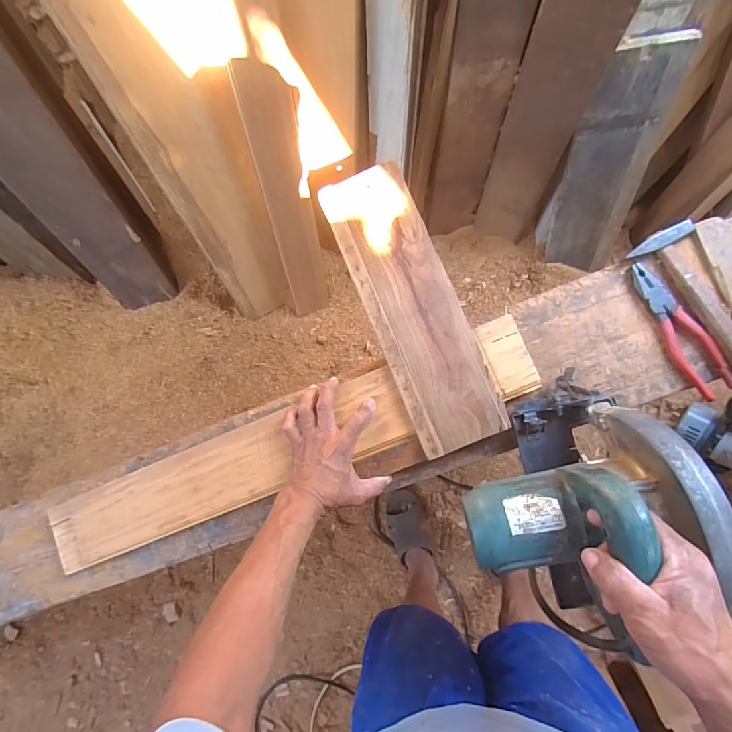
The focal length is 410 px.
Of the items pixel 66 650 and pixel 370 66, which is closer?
pixel 370 66

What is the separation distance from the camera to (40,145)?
612mm

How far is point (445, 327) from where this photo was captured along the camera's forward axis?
0.546 meters

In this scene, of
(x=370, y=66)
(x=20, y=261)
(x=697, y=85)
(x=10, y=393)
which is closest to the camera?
(x=370, y=66)

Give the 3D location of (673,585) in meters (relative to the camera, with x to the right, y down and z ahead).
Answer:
(0.227, 0.162, 0.304)

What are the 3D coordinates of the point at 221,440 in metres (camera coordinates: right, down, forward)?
(-0.208, 0.108, 0.594)

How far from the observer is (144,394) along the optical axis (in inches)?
37.86

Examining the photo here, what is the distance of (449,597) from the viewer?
1.129 metres

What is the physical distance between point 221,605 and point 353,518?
86.8cm

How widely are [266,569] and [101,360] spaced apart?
0.814 m

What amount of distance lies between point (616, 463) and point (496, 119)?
23.88 inches

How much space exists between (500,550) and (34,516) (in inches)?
27.93

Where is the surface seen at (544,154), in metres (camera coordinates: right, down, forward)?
(0.328, -0.390, 0.759)

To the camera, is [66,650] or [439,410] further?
[66,650]

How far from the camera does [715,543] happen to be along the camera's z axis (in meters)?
0.332

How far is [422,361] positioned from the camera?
547 mm

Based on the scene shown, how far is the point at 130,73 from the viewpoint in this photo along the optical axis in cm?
55.0

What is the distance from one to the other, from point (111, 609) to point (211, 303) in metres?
1.075

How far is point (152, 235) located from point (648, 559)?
99.7cm

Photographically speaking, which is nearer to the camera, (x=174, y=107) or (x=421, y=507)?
(x=174, y=107)

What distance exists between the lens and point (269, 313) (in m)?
1.046

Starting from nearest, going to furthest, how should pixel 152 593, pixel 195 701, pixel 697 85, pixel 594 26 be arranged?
pixel 195 701 → pixel 594 26 → pixel 697 85 → pixel 152 593

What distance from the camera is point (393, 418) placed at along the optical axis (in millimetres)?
558
